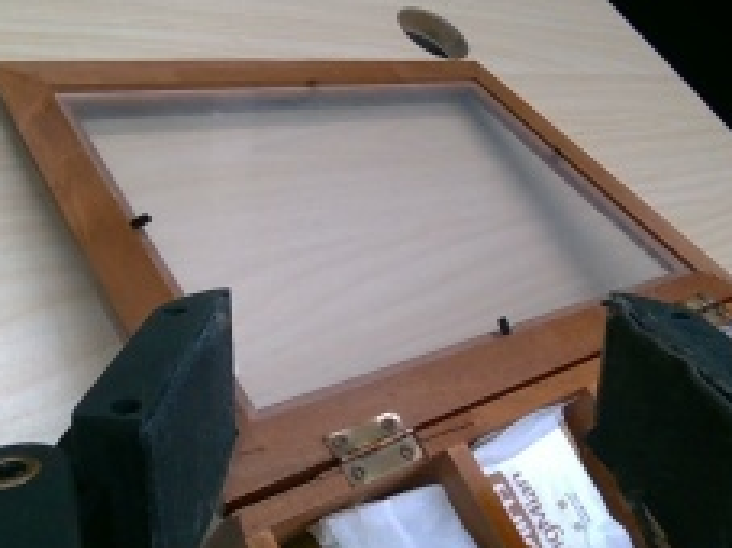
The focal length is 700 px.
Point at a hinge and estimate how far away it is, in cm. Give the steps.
Pixel: (372, 446)
Edges: (365, 423), (385, 474)
Size in the image = sqrt((385 - 365)^2 + (474 - 423)^2) = 55 px
Physical size ≈ 1.4 cm
Distance from the camera = focal length * physical size / size in the image = 700 * 1.4 / 55 = 17.8 cm
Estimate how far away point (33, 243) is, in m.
0.233
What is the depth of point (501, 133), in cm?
39.9
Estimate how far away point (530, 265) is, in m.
0.336
